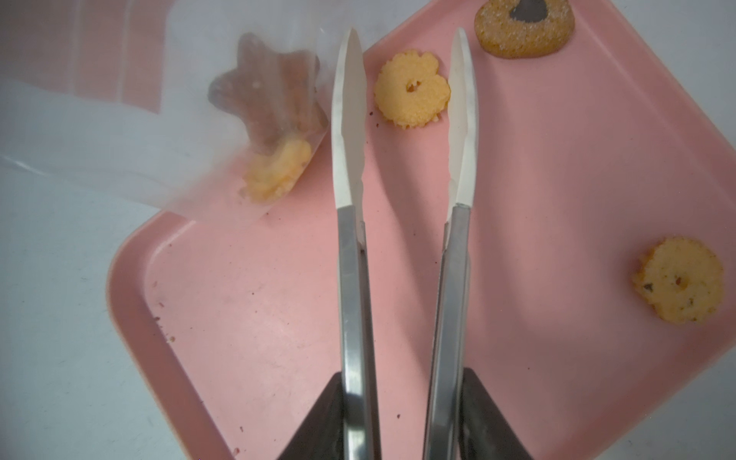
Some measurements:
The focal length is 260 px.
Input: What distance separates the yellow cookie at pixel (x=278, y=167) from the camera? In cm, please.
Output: about 14.1 cm
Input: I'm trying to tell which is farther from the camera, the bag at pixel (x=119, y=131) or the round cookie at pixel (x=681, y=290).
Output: the bag
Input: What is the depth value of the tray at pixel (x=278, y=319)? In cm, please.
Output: about 14.6 cm
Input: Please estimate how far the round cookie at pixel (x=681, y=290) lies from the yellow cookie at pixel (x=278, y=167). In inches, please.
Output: about 8.6 in
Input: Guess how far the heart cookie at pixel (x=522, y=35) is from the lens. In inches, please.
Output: about 5.9 in
